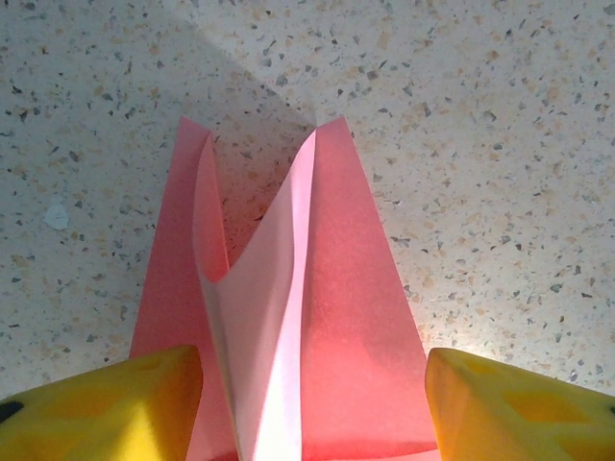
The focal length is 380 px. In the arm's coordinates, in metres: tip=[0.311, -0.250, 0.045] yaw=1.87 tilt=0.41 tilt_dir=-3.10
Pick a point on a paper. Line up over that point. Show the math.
Paper: at (317, 379)
Where the gripper would land: (302, 327)
Gap right in the image ≈ 0.006 m
Gap up in the image ≈ -0.019 m
Image right, in the arm's axes = (cos(yaw), sin(yaw)) = (cos(1.87), sin(1.87)) = (-0.295, 0.956)
Image up, in the arm's axes = (-sin(yaw), cos(yaw)) = (-0.956, -0.295)
Move = gap right * image right + gap up * image up = 0.006 * (-0.295, 0.956) + (-0.019) * (-0.956, -0.295) = (0.016, 0.011) m
Goal = tip + move = (0.311, -0.250) + (0.016, 0.011) = (0.327, -0.239) m
Distance to move = sqrt(0.016^2 + 0.011^2) = 0.019 m
Already lined up (within 0.02 m)? 0.019 < 0.02, so yes
